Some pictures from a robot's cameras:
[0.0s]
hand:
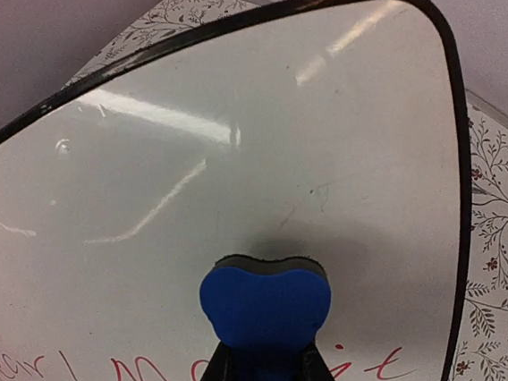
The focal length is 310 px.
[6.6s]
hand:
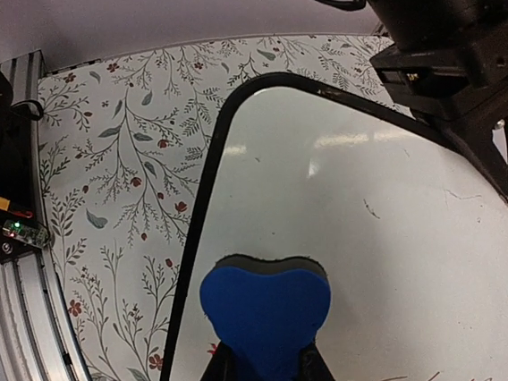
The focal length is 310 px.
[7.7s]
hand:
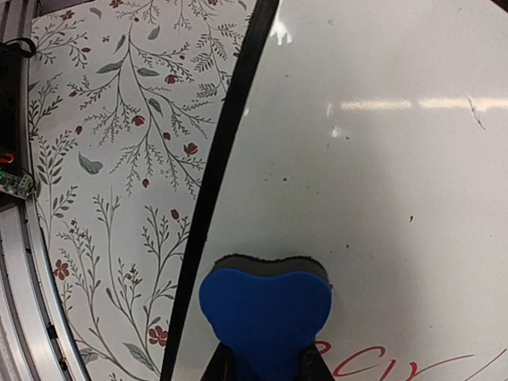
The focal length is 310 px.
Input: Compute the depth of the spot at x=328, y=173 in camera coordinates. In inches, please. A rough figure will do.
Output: ~3 in.
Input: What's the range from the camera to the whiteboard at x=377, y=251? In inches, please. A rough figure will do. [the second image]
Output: ~5 in.
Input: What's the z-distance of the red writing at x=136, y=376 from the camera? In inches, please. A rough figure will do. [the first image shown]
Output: ~6 in.
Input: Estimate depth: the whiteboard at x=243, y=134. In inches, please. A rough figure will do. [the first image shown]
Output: ~4 in.
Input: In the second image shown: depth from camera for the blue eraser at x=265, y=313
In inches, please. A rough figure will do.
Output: ~3 in.
